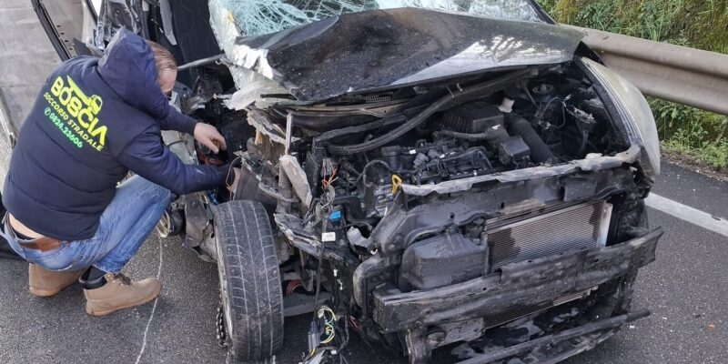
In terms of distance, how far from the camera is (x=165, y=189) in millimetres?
3309

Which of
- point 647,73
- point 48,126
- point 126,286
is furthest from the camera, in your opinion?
point 647,73

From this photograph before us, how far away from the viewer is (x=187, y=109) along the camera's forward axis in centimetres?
371

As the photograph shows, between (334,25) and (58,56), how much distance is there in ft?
10.7

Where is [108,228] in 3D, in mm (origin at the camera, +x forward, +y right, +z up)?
(3072, -1352, -248)

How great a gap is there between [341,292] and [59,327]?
1743 millimetres

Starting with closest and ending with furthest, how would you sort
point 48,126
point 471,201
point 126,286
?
point 471,201
point 48,126
point 126,286

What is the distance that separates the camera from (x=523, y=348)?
2453mm

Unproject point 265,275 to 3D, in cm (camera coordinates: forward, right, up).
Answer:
(260, -44, -42)

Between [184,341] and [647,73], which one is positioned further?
[647,73]

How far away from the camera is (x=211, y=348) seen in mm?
2951

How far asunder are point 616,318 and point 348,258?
4.12 feet

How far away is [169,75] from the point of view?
293 cm

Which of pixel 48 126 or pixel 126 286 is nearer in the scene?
pixel 48 126

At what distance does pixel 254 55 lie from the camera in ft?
9.12

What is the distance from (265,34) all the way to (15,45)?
3.09 meters

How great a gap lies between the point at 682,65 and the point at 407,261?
3398mm

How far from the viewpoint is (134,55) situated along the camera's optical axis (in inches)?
103

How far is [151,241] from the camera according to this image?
3998 millimetres

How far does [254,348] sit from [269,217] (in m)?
0.71

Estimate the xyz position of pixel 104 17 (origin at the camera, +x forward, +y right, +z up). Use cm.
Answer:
(376, -168, 106)

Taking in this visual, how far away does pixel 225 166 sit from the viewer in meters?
3.20

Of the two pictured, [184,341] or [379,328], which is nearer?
[379,328]
